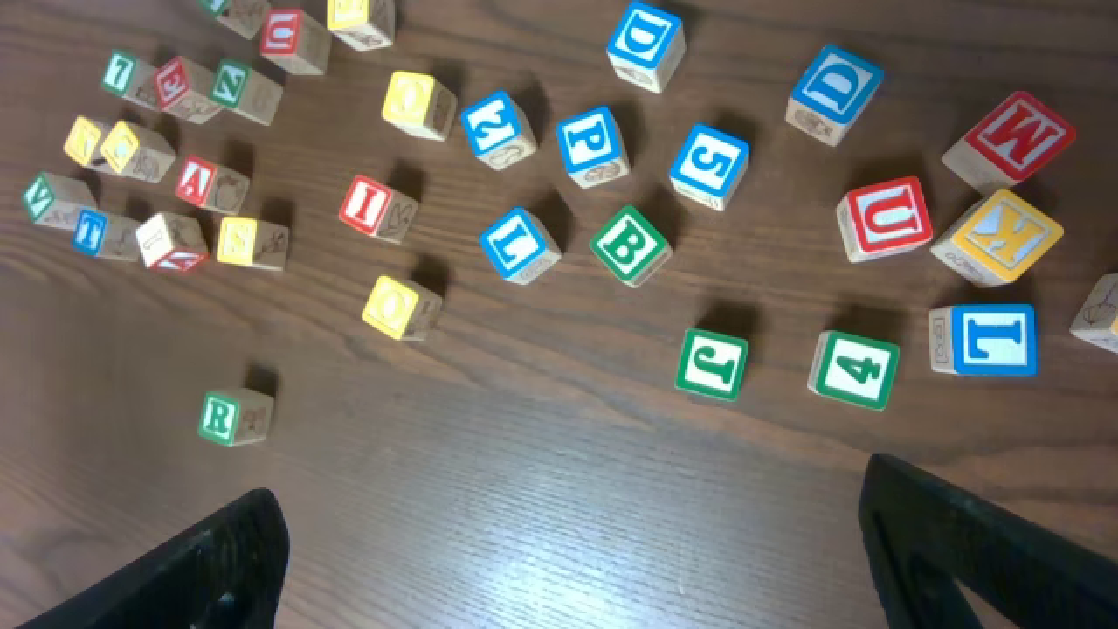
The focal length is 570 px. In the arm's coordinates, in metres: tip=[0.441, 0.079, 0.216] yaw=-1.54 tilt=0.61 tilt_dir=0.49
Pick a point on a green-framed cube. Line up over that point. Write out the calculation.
Green-framed cube: at (717, 352)
Where the gripper would land: (676, 420)
Offset right in the image ~ 0.023 m
Offset up in the image ~ 0.035 m
Image right, in the arm's axes = (cos(yaw), sin(yaw)) = (cos(-1.54), sin(-1.54)) = (0.031, -1.000)
Image up, in the arm's axes = (-sin(yaw), cos(yaw)) = (1.000, 0.031)
Move = offset right * image right + offset up * image up = 0.023 * (0.031, -1.000) + 0.035 * (1.000, 0.031) = (0.036, -0.022) m
Goal = tip + move = (0.441, 0.079) + (0.036, -0.022) = (0.477, 0.057) m
Length of the move = sqrt(0.036**2 + (-0.022)**2) = 0.042 m
Lined up before moving (within 0.02 m)? 0.042 >= 0.02, so no
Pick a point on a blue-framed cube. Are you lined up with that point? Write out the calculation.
Blue-framed cube: at (835, 88)
Where the gripper would land: (676, 420)
Offset right in the image ~ 0.080 m
Offset up in the image ~ 0.159 m
Image right, in the arm's axes = (cos(yaw), sin(yaw)) = (cos(-1.54), sin(-1.54)) = (0.031, -1.000)
Image up, in the arm's axes = (-sin(yaw), cos(yaw)) = (1.000, 0.031)
Move = offset right * image right + offset up * image up = 0.080 * (0.031, -1.000) + 0.159 * (1.000, 0.031) = (0.161, -0.075) m
Goal = tip + move = (0.441, 0.079) + (0.161, -0.075) = (0.602, 0.004) m
Length of the move = sqrt(0.161**2 + (-0.075)**2) = 0.178 m
Lined up (within 0.02 m)? 0.178 >= 0.02, so no
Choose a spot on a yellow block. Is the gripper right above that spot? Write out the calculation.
Yellow block: at (1007, 235)
Where the gripper would land: (676, 420)
Offset right in the image ~ 0.144 m
Offset up in the image ~ 0.085 m
Image right, in the arm's axes = (cos(yaw), sin(yaw)) = (cos(-1.54), sin(-1.54)) = (0.031, -1.000)
Image up, in the arm's axes = (-sin(yaw), cos(yaw)) = (1.000, 0.031)
Move = offset right * image right + offset up * image up = 0.144 * (0.031, -1.000) + 0.085 * (1.000, 0.031) = (0.089, -0.141) m
Goal = tip + move = (0.441, 0.079) + (0.089, -0.141) = (0.530, -0.062) m
Length of the move = sqrt(0.089**2 + (-0.141)**2) = 0.167 m
Lined up (within 0.02 m)? 0.167 >= 0.02, so no
